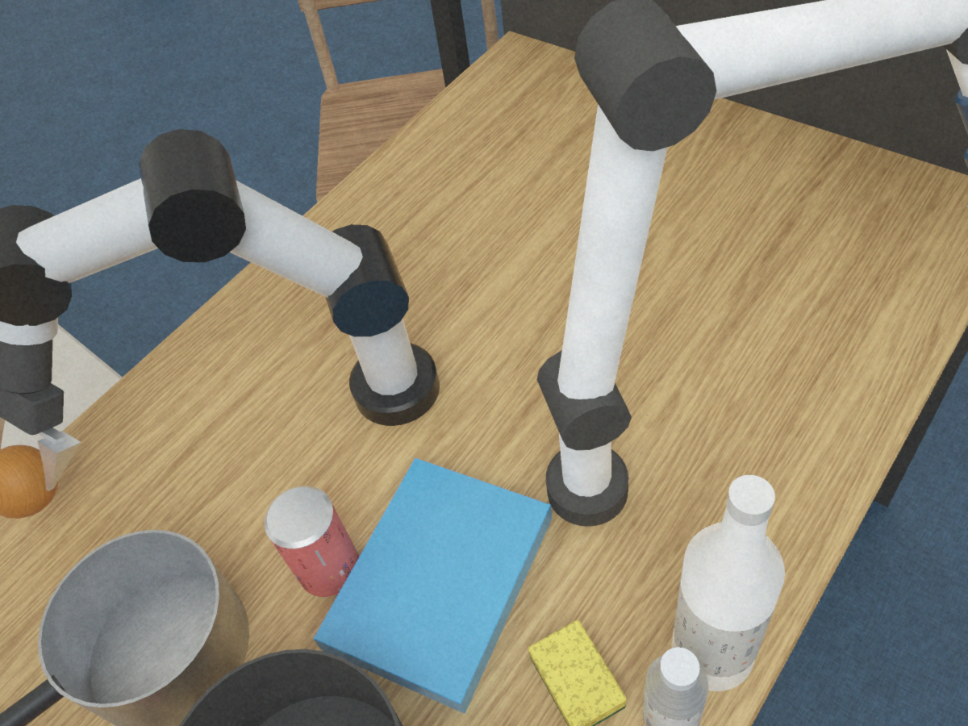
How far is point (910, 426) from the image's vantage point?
0.959 m

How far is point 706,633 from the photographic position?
71.9 cm

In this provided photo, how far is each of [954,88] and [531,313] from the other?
0.592 meters

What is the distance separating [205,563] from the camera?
902mm

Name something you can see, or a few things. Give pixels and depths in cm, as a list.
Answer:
- box (436, 583): 87.8 cm
- can (311, 540): 82.3 cm

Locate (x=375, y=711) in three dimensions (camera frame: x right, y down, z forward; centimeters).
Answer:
(-10.2, 32.7, 83.7)

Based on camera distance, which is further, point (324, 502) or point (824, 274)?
point (824, 274)

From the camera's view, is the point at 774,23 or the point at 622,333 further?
the point at 622,333

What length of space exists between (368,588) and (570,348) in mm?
331

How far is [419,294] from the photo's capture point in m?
1.158

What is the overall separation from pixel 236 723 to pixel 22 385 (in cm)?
39.0

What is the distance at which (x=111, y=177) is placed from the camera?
2715mm

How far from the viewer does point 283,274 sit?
2.757 ft

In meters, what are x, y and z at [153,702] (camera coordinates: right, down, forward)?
(-0.293, 0.301, 0.791)

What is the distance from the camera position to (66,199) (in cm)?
267.4

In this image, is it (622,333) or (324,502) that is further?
(324,502)

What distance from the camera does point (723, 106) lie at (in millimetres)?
1314

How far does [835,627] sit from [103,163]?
7.902 feet
